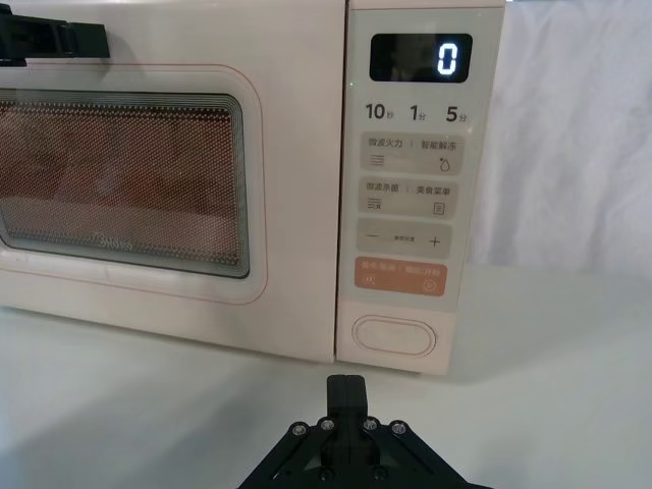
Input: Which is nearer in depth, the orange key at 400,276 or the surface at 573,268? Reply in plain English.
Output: The orange key at 400,276 is closer.
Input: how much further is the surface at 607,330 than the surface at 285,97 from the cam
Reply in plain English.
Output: About 13.4 centimeters.
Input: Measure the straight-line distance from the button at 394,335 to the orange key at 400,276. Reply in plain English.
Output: Just about 4.6 centimeters.
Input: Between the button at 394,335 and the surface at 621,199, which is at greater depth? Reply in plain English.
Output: The more distant is the surface at 621,199.
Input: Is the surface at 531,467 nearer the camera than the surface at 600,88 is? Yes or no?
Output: Yes
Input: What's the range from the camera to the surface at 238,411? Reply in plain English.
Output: Roughly 26.8 centimeters from the viewpoint.
